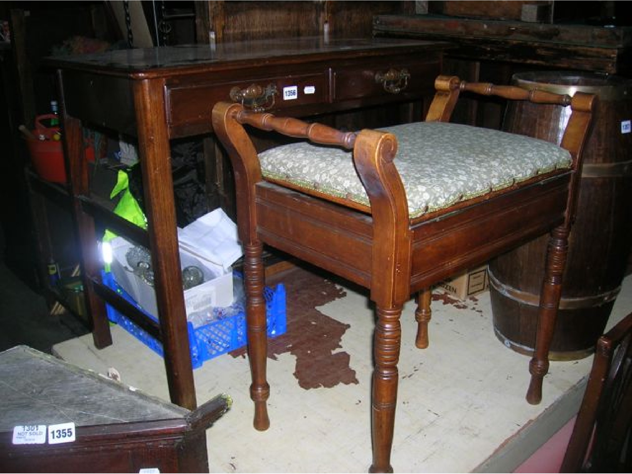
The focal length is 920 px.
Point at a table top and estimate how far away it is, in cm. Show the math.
Pixel: (232, 52)
Opposite edges: (46, 62), (447, 43)
Size in pixels = √((447 - 46)² + (62 - 43)²) = 401 px
Physical size ≈ 91.6 cm
Depth = focal length · physical size / size in pixels = 920 · 91.6 / 401 = 210.2 cm
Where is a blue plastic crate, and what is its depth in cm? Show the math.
Pixel: (209, 332)
Opposite edges: (108, 318), (286, 328)
Size in pixels = √((286 - 108)² + (328 - 318)²) = 178 px
Physical size ≈ 47.1 cm
Depth = focal length · physical size / size in pixels = 920 · 47.1 / 178 = 243.4 cm
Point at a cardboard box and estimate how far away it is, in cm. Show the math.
Pixel: (193, 295)
Opposite edges: (110, 267), (232, 293)
Size in pixels = √((232 - 110)² + (293 - 267)²) = 125 px
Physical size ≈ 32.6 cm
Depth = focal length · physical size / size in pixels = 920 · 32.6 / 125 = 239.9 cm
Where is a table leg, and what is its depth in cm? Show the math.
Pixel: (164, 238)
Opposite edges: (147, 81), (185, 407)
Size in pixels = √((185 - 147)² + (407 - 81)²) = 328 px
Physical size ≈ 71.9 cm
Depth = focal length · physical size / size in pixels = 920 · 71.9 / 328 = 201.7 cm
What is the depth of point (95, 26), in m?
3.002
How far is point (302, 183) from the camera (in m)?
1.865
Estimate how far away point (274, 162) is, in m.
1.929
